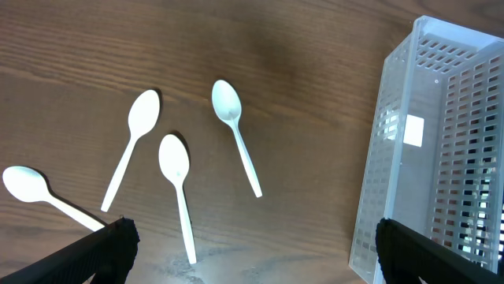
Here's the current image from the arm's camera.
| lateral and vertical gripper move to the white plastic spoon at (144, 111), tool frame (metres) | 0.149 left, then 0.042 down |
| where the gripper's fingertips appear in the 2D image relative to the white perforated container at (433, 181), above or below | below |
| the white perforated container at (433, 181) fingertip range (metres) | 0.385 |
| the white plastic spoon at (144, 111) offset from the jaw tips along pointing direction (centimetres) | 25.8 |
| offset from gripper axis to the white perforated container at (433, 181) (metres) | 0.265 right, then 0.143 down |
